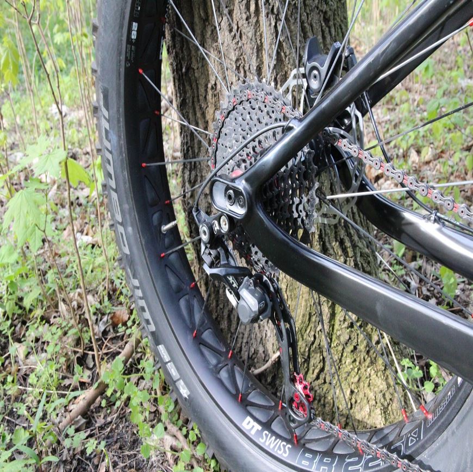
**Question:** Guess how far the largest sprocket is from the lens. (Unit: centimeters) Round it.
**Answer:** 75 centimeters.

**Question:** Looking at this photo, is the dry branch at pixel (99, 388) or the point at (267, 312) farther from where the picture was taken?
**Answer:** The dry branch at pixel (99, 388).

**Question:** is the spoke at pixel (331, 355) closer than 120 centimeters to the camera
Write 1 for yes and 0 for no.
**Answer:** 1

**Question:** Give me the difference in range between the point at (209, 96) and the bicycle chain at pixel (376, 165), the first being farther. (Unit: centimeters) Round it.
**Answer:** 21 centimeters.

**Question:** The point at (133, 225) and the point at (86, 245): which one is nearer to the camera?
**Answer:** The point at (133, 225).

